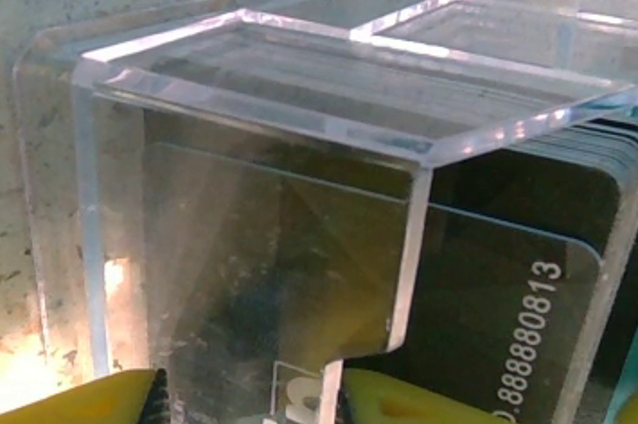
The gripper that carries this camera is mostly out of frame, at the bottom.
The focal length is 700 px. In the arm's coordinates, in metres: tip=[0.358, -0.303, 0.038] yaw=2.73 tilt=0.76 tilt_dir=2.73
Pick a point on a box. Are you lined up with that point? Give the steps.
Box: at (252, 61)
Going straight down, the gripper lands at: (223, 388)
Error right in the image ≈ 0.014 m
Error up in the image ≈ 0.041 m
Image right, in the arm's axes = (cos(yaw), sin(yaw)) = (cos(2.73), sin(2.73)) = (-0.916, 0.400)
Image up, in the arm's axes = (-sin(yaw), cos(yaw)) = (-0.400, -0.916)
Move = error right × image right + error up × image up = 0.014 × (-0.916, 0.400) + 0.041 × (-0.400, -0.916) = (-0.029, -0.032) m
New position = tip + move = (0.358, -0.303) + (-0.029, -0.032) = (0.329, -0.335) m
Distance to move = √((-0.029)² + (-0.032)²) = 0.043 m
Lined up (within 0.02 m)? 0.043 ≥ 0.02, so no
